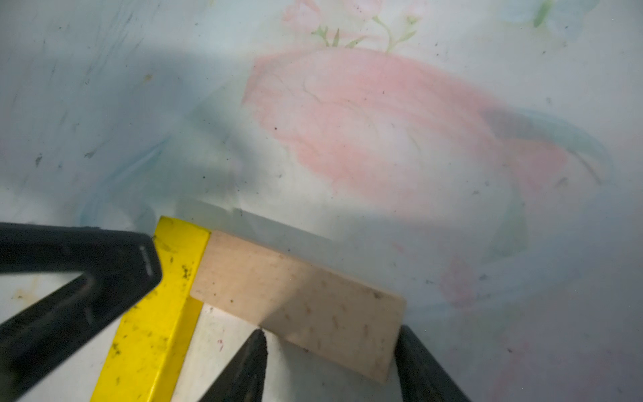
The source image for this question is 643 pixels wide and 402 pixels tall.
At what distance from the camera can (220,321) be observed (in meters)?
0.11

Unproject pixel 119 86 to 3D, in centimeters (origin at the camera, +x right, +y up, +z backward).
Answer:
(-14.0, 7.7, -15.5)

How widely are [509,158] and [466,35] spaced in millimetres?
68

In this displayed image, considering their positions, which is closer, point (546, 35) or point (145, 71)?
point (546, 35)

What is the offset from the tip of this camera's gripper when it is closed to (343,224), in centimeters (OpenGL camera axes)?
(0.9, 4.3, -1.7)

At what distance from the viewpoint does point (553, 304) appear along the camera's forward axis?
0.302ft

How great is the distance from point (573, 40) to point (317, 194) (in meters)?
0.15

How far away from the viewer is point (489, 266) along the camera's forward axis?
9.8 centimetres

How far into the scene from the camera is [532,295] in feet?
0.31

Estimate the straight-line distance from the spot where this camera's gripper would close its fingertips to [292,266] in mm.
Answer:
31

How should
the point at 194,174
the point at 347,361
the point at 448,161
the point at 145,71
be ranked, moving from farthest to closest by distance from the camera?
the point at 145,71 > the point at 194,174 > the point at 448,161 > the point at 347,361

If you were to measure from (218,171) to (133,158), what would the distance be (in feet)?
0.20

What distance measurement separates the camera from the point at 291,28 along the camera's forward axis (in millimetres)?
142

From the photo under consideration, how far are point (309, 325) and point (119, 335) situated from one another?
0.294 ft

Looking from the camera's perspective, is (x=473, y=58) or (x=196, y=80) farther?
(x=196, y=80)

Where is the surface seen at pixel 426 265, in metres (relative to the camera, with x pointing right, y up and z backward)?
(0.046, -0.025, -0.103)

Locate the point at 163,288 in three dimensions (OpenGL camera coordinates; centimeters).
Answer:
(-7.4, -3.5, -10.4)

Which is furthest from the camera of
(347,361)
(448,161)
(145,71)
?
(145,71)

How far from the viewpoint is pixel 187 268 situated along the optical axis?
10.4 cm

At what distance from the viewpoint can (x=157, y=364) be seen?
0.10m

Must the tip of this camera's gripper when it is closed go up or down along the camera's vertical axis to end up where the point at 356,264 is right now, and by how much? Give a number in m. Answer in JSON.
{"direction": "up", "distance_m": 0.025}

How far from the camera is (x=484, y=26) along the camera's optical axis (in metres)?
0.12

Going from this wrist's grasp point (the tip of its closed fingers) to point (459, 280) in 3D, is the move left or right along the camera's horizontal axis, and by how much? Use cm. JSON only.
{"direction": "right", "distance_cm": 5.9}

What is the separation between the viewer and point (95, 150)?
147 millimetres

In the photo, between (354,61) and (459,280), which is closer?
(459,280)

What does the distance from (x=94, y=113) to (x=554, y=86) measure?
27.2cm

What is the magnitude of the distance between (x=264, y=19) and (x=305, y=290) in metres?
0.16
